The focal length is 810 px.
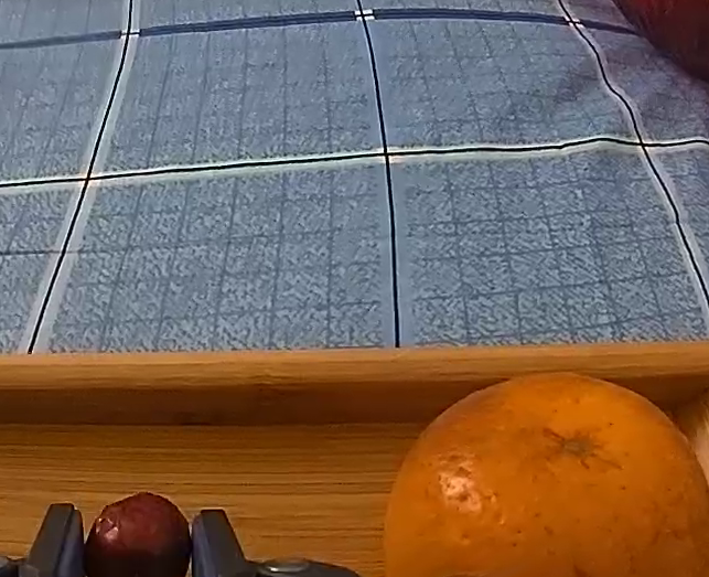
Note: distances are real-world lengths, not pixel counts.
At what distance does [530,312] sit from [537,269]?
0.02 metres

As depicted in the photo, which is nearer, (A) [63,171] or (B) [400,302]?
(B) [400,302]

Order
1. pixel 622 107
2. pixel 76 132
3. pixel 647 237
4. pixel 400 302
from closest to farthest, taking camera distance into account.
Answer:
pixel 400 302, pixel 647 237, pixel 76 132, pixel 622 107

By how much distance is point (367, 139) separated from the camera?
30.5 cm

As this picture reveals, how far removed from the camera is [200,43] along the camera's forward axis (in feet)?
1.15

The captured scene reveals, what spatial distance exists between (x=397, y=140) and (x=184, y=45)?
0.11 meters

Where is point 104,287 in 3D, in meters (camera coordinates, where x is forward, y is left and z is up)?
(0.249, 0.078, 0.001)

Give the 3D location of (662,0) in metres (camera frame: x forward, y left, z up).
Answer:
(0.342, -0.146, 0.128)

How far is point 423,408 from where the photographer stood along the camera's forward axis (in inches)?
8.05

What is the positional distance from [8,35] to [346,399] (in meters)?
0.27

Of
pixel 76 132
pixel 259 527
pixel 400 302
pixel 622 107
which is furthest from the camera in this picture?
pixel 622 107

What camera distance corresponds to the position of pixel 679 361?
0.681 feet

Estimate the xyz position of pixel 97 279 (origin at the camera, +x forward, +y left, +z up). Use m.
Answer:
(0.252, 0.081, 0.003)

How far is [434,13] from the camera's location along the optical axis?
377 mm

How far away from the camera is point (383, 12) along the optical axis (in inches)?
14.74

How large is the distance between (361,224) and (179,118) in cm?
9.2

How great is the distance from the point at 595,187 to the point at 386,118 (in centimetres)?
8.4

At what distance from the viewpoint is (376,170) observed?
11.56 inches

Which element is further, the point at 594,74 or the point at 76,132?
the point at 594,74

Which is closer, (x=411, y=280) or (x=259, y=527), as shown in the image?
(x=259, y=527)

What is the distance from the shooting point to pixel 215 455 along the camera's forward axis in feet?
0.65

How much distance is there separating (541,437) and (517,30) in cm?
27.5

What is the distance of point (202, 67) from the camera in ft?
1.11
